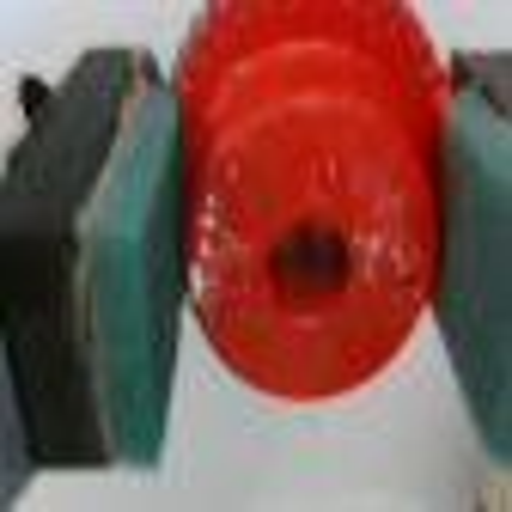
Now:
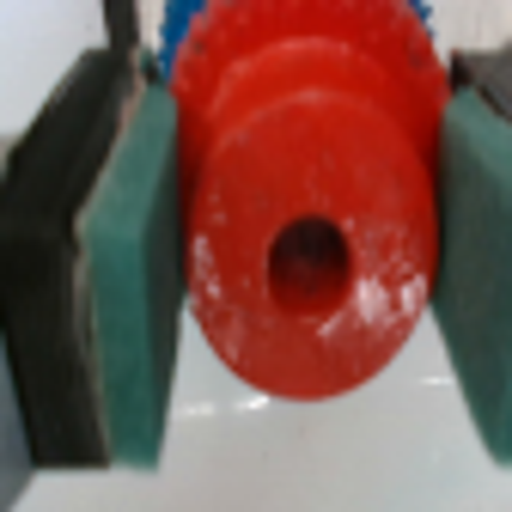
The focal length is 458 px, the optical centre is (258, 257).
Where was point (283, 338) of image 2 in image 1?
moved
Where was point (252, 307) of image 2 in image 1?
moved
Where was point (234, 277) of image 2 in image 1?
moved
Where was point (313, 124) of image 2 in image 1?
moved
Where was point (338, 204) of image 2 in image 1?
moved
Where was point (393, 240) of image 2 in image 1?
moved
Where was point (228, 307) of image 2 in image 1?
moved
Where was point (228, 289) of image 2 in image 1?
moved
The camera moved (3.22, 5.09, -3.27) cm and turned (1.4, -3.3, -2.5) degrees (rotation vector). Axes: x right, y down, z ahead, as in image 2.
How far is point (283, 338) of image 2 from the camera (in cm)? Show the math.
Same point in image 1: it moved, so can't triangulate
Depth by eye ≈ 9.7 cm
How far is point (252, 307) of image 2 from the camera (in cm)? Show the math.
Same point in image 1: it moved, so can't triangulate
Depth by eye ≈ 9.5 cm
